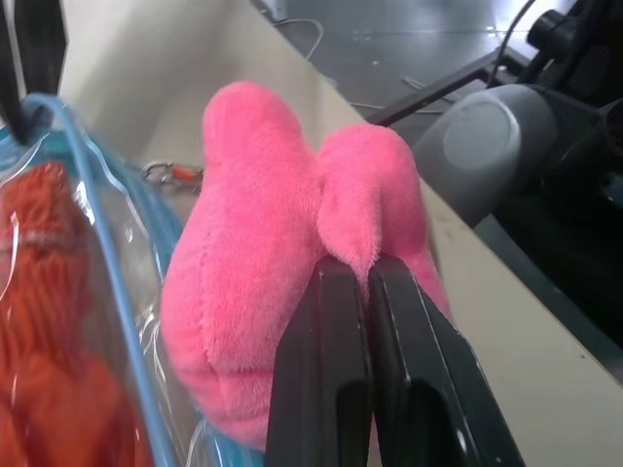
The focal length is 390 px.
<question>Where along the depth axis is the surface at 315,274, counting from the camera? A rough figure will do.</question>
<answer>around 0.08 metres</answer>
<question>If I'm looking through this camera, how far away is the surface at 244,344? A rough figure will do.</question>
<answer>around 0.08 metres</answer>
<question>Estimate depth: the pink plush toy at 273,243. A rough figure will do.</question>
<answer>around 0.09 metres</answer>
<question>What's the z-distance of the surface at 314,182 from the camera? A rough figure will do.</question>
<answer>around 0.10 metres</answer>
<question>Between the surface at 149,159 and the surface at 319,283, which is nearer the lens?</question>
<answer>the surface at 319,283</answer>
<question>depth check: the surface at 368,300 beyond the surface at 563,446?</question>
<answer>no</answer>
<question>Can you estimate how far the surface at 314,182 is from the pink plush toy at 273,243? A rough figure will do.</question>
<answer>around 0.02 metres</answer>
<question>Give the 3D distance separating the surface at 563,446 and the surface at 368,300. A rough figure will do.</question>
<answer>around 0.08 metres</answer>
